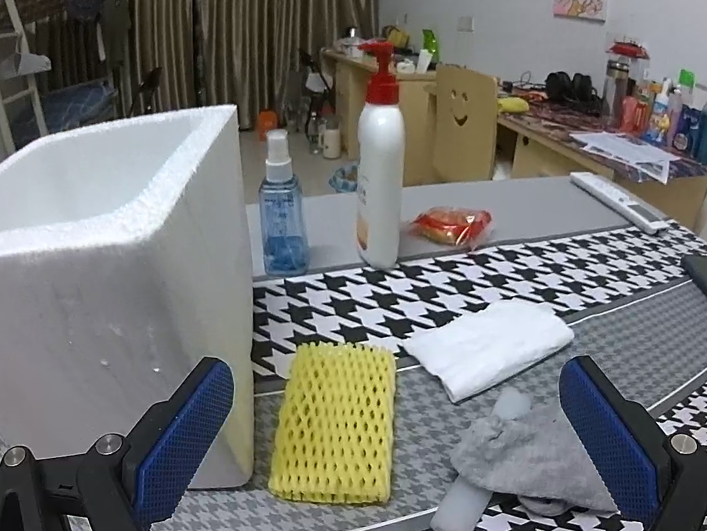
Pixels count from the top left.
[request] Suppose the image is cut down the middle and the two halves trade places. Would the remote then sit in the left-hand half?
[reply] yes
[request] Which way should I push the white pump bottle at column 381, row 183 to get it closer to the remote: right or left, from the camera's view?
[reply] right
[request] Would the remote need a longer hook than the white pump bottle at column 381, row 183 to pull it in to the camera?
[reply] yes
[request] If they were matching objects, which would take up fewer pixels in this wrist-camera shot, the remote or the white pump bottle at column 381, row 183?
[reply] the remote
